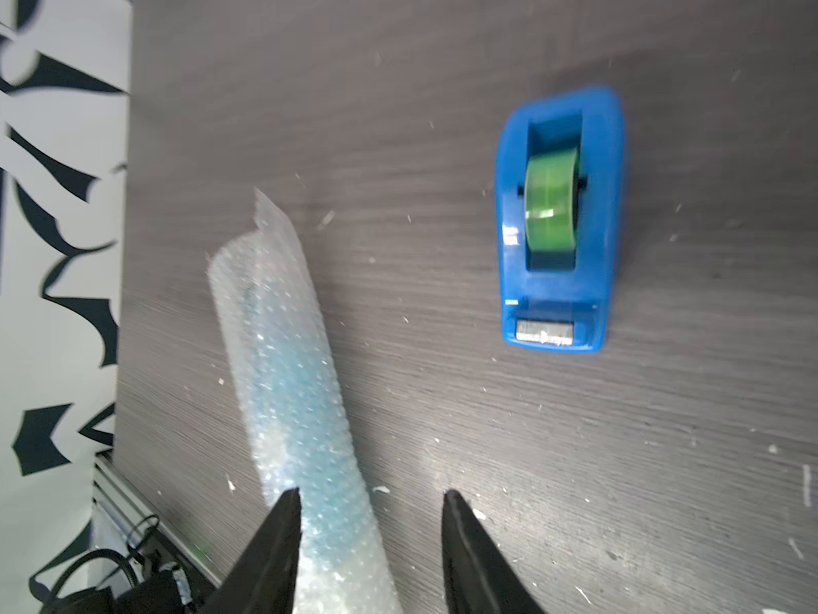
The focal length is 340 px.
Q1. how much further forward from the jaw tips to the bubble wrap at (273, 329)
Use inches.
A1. 6.0 in

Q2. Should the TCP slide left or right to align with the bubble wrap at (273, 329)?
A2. left

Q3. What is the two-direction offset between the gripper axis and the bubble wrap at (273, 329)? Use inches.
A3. left 3.0 in, down 1.4 in

